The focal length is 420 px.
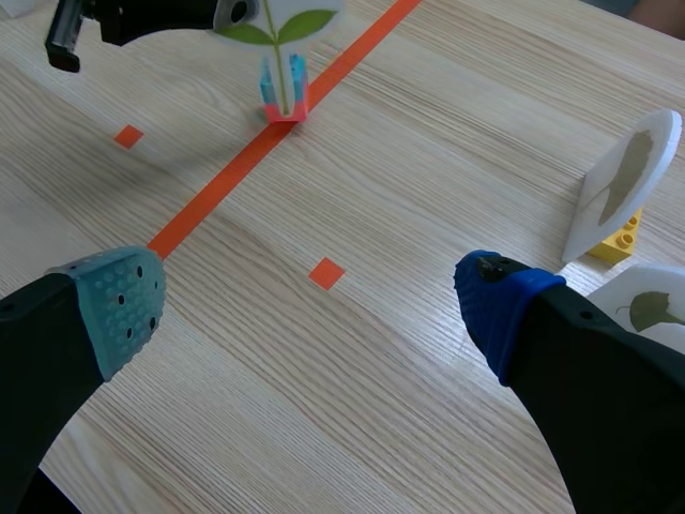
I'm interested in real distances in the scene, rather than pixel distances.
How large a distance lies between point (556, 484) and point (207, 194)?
32.0 centimetres

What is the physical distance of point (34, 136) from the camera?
36.2 cm

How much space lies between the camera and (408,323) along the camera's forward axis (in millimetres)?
296

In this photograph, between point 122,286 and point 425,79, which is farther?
point 425,79

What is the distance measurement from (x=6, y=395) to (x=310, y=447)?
217mm

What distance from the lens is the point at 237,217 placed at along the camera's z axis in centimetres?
33.0

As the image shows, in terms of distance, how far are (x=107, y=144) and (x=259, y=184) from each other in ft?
0.467

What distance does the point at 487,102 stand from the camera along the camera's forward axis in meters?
0.379

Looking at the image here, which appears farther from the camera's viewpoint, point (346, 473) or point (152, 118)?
point (152, 118)

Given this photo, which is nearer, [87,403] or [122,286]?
[122,286]

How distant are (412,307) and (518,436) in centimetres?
10.7

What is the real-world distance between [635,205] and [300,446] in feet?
0.819

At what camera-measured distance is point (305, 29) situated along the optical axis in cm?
27.1

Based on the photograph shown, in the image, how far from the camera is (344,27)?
0.418 metres

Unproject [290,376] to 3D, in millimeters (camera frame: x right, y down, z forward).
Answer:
(-39, 82, 282)

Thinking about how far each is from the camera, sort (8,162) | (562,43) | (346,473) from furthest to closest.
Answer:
(562,43) > (8,162) > (346,473)

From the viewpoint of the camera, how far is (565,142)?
36.0 cm

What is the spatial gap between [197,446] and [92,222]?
19.3 cm

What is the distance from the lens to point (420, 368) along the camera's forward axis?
0.932 feet

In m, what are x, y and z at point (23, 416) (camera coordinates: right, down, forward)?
(-0.060, 0.030, 0.076)

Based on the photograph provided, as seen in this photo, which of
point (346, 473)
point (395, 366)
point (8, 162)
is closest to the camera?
point (346, 473)

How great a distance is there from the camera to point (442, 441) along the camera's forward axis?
0.265 metres

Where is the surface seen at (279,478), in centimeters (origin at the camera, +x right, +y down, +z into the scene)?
(-4.3, 13.8, 25.6)
